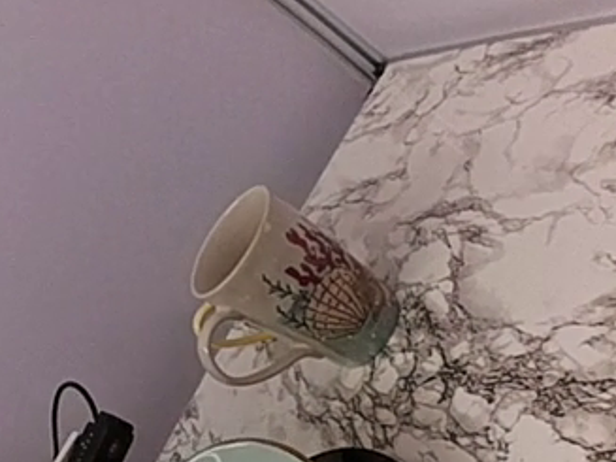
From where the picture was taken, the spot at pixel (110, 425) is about 437 mm away.
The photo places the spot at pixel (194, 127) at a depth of 761 mm.
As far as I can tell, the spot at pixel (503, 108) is 534 mm from the camera.
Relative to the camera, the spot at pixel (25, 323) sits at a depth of 682 mm.
